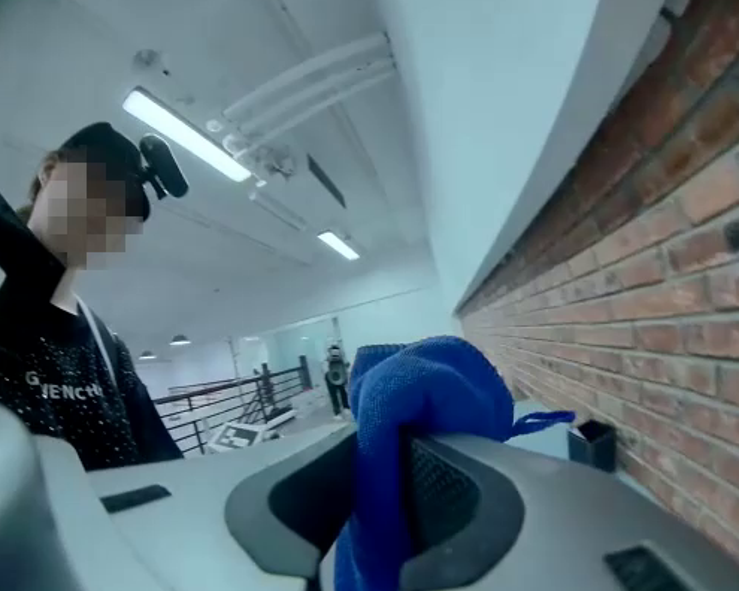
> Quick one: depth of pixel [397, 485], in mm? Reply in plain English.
Pixel [397, 485] has a depth from the camera of 81 millimeters.
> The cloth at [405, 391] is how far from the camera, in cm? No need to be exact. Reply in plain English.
The z-distance from the camera to the cloth at [405, 391] is 9 centimeters.
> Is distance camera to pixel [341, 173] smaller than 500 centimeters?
yep
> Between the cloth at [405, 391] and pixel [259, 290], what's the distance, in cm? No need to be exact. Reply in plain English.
In the real scene, the cloth at [405, 391] and pixel [259, 290] are separated by 591 centimeters, point to point.
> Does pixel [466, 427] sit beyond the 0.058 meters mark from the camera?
yep
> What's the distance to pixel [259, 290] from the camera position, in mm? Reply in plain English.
The camera sees pixel [259, 290] at a depth of 5320 millimeters.
